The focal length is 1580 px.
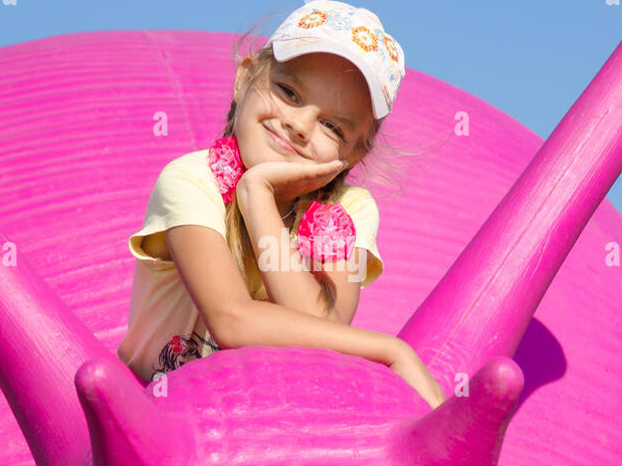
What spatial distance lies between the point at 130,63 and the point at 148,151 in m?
0.52

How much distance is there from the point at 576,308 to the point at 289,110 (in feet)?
4.08

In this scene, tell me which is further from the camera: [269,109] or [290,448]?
[269,109]

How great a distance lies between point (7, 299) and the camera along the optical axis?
2145 mm

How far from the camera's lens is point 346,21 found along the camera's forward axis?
2460 millimetres

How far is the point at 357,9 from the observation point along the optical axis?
251cm

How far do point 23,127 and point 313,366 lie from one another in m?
1.77

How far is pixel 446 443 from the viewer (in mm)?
1794

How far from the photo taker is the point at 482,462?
5.92 ft

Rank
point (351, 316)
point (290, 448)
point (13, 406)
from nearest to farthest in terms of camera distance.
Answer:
point (290, 448) < point (13, 406) < point (351, 316)

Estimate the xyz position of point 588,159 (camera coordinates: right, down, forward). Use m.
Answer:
(0.44, -0.12, 2.49)

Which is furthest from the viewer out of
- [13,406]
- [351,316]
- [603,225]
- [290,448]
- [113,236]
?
[603,225]

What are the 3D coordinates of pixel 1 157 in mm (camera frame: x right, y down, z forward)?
(-681, -167, 3488)

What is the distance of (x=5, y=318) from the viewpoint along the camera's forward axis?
7.01 ft

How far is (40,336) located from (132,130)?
1.47 m

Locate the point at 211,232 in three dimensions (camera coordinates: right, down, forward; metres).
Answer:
(-0.15, 0.00, 2.36)

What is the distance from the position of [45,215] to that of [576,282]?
1198 mm

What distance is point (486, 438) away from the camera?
1775 millimetres

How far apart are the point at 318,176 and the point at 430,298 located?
0.83 ft

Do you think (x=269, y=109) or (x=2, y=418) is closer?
(x=269, y=109)

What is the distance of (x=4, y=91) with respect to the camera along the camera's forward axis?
3801mm

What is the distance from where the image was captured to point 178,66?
3.90 m
